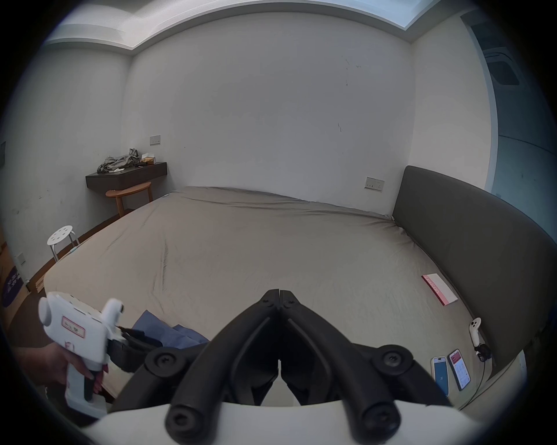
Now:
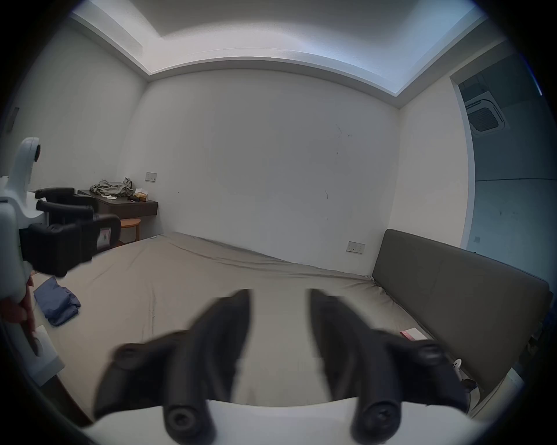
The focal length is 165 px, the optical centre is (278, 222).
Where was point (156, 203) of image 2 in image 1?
[164, 163]
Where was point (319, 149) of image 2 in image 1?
[326, 82]
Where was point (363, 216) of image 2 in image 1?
[380, 151]
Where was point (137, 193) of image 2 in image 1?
[143, 158]
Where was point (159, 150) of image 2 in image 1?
[158, 113]
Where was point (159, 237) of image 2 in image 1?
[171, 194]
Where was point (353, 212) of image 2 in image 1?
[369, 147]
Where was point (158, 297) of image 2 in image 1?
[171, 247]
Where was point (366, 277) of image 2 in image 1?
[386, 216]
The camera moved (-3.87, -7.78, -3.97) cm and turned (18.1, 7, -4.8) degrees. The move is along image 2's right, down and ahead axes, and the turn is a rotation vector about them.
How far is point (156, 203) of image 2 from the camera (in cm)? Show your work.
Match in image 1: (164, 163)
Lens distortion: too large to triangulate
Depth by eye ~ 141.5 cm
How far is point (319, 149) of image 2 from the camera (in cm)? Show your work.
Match in image 1: (326, 82)
Lens distortion: too large to triangulate
Depth by eye ~ 133.4 cm
